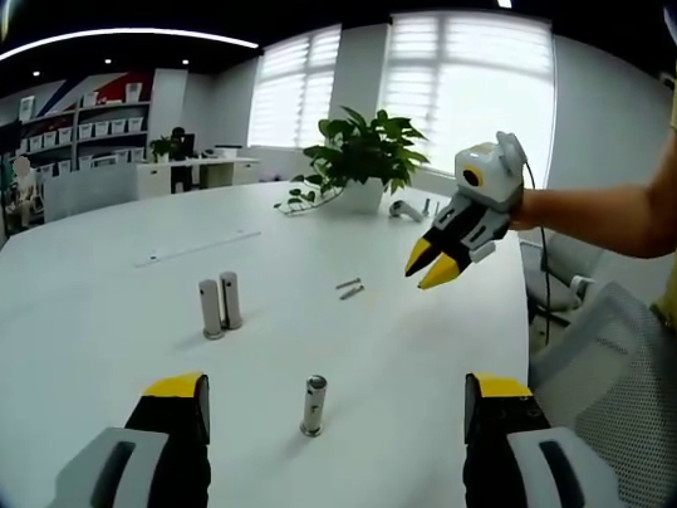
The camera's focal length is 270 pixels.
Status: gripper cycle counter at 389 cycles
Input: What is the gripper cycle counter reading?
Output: 389 cycles
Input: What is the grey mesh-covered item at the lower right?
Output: It is the backrest of an office chair.
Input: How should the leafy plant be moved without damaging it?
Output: Hold it by its pot and keep the trailing leaves from snagging on anything.
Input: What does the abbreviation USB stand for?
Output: Universal Serial Bus
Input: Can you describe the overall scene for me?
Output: This is a bright office with a big white table holding metal parts and a leafy potted plant. On the right, someone's arm holds out a gripper device with yellow-tipped jaws. Shelves of white bins and windows with blinds are in the background.
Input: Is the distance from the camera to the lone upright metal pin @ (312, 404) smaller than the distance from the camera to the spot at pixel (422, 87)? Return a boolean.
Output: true
